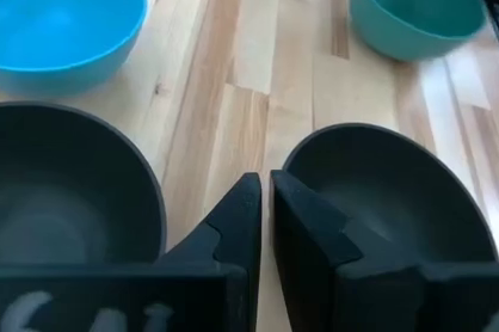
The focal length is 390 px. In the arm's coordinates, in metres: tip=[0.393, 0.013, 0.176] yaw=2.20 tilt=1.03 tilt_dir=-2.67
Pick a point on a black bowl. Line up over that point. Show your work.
Black bowl: at (370, 171)
Spot straight below the gripper: (173, 317)
Gap right in the image ≈ 0.135 m
Gap up in the image ≈ 0.100 m
Image right, in the arm's axes = (cos(yaw), sin(yaw)) = (cos(2.20), sin(2.20)) = (-0.589, 0.808)
Image up, in the arm's axes = (-sin(yaw), cos(yaw)) = (-0.808, -0.589)
Move = gap right * image right + gap up * image up = 0.135 * (-0.589, 0.808) + 0.100 * (-0.808, -0.589) = (-0.160, 0.050) m
New position = tip + move = (0.393, 0.013) + (-0.160, 0.050) = (0.233, 0.063) m
Distance to move = sqrt((-0.160)^2 + 0.050^2) = 0.168 m
Lined up before moving (within 0.02 m)? 0.168 >= 0.02, so no
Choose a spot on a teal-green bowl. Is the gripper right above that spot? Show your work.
Teal-green bowl: at (418, 13)
Spot straight below the gripper: (173, 317)
Gap right in the image ≈ 0.260 m
Gap up in the image ≈ 0.338 m
Image right, in the arm's axes = (cos(yaw), sin(yaw)) = (cos(2.20), sin(2.20)) = (-0.589, 0.808)
Image up, in the arm's axes = (-sin(yaw), cos(yaw)) = (-0.808, -0.589)
Move = gap right * image right + gap up * image up = 0.260 * (-0.589, 0.808) + 0.338 * (-0.808, -0.589) = (-0.426, 0.011) m
New position = tip + move = (0.393, 0.013) + (-0.426, 0.011) = (-0.033, 0.024) m
Distance to move = sqrt((-0.426)^2 + 0.011^2) = 0.426 m
Lined up (within 0.02 m)? 0.426 >= 0.02, so no
